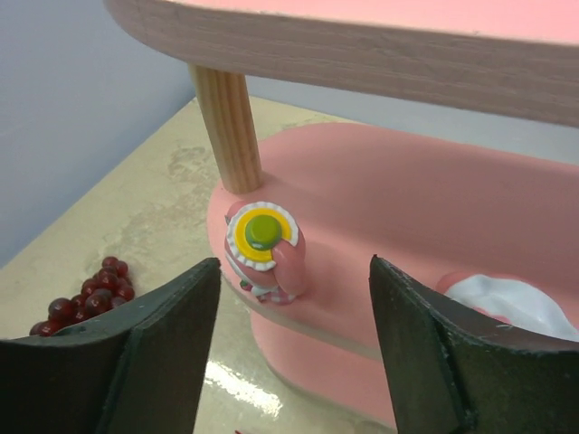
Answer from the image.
The spot at pixel [288, 390] or the spot at pixel [274, 163], which one's closer? Answer: The spot at pixel [274, 163] is closest.
Need depth of the spot at pixel [118, 384] from the camera. Answer: Around 0.065 meters.
From where this photo was taken, how far away is the spot at pixel [122, 278]? Answer: 0.415 meters or so.
Is the spot at pixel [433, 92] nearer the camera than the spot at pixel [395, 179] is? Reply YES or NO. Answer: YES
